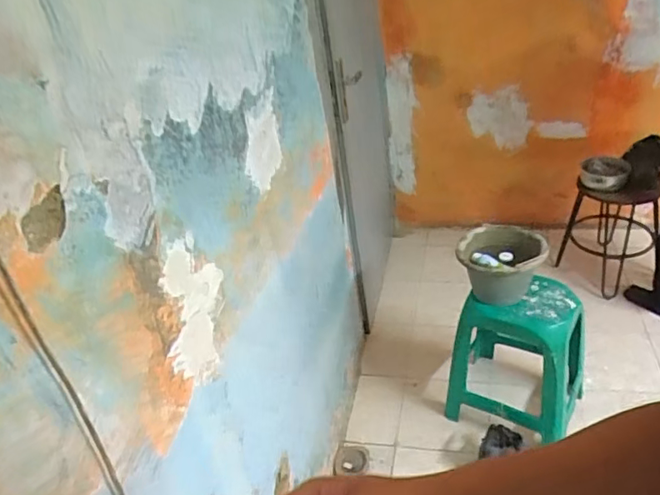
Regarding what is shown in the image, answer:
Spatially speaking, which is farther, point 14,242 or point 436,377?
point 436,377

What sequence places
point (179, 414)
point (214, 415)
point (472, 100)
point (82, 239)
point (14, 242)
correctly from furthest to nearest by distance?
point (472, 100)
point (214, 415)
point (179, 414)
point (82, 239)
point (14, 242)

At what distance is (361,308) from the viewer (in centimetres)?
212.9

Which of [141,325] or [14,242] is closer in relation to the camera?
[14,242]

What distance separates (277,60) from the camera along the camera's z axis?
130.2 centimetres

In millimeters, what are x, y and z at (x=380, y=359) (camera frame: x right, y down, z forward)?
(199, 440, 2106)

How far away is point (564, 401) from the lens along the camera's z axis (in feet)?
5.473

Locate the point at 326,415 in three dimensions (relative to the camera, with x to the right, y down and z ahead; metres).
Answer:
(-0.010, 0.529, 1.702)

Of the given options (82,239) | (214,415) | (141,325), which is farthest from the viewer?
(214,415)

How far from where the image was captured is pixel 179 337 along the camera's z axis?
87.2 cm

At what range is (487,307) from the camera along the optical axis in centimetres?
160.0

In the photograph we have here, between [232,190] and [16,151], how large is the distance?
1.708ft

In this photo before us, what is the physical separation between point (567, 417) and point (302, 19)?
4.699 ft

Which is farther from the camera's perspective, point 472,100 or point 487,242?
point 472,100

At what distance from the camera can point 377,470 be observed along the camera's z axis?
1743mm

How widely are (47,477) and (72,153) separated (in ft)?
1.199

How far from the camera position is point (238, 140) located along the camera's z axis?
3.530ft

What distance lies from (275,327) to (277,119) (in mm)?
496

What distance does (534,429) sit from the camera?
163.7 centimetres

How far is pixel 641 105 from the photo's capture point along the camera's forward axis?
221.1cm

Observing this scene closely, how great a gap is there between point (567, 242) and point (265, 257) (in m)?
1.758

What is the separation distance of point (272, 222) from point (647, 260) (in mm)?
1755

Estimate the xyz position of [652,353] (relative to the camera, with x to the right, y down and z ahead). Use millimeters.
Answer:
(1242, 410, 2000)
